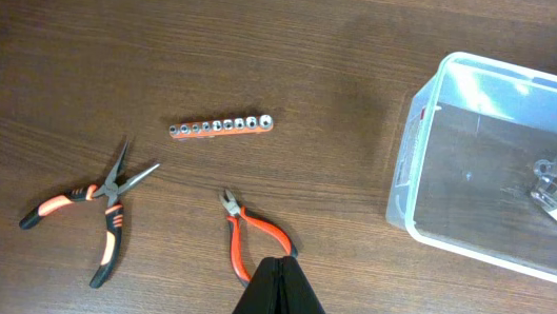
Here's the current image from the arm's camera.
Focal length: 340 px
What distance is the surface at 227,260 from the camera at?
15.4 in

Find the distance between the surface at 275,254 and the camera.
15.4 in

Please tell me the depth of the surface at 359,296 as seen from the camera.
15.2 in

Compute the depth of the surface at 111,270 in camera coordinates.
15.0 in

